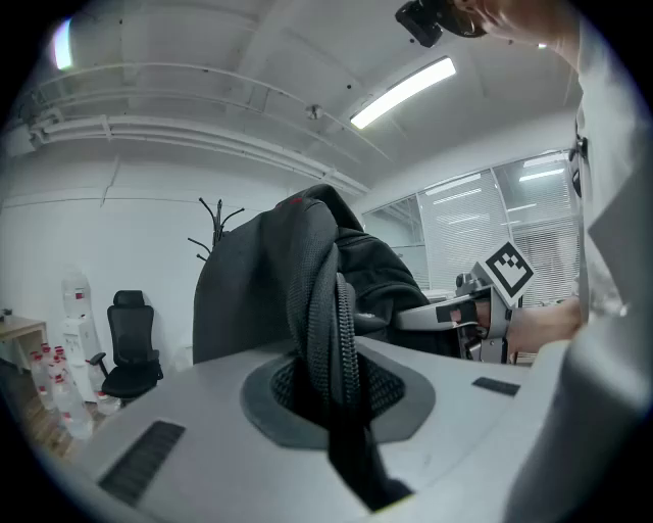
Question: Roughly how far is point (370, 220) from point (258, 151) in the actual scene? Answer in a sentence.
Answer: Point (258, 151) lies at a distance from point (370, 220) of about 2.19 m.

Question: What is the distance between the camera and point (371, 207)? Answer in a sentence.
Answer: From the lens, point (371, 207) is about 2.67 m away.

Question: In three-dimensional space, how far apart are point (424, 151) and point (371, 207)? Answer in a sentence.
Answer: The Euclidean distance from point (424, 151) to point (371, 207) measures 1.30 m.

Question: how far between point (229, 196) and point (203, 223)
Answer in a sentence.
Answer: In the real scene, point (229, 196) and point (203, 223) are separated by 0.47 m, point to point.

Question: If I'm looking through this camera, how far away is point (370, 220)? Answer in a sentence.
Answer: The distance between the camera and point (370, 220) comes out to 2.86 m.

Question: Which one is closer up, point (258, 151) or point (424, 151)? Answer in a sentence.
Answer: Between point (258, 151) and point (424, 151), the one more in the foreground is point (258, 151).

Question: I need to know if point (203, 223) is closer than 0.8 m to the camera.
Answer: No.

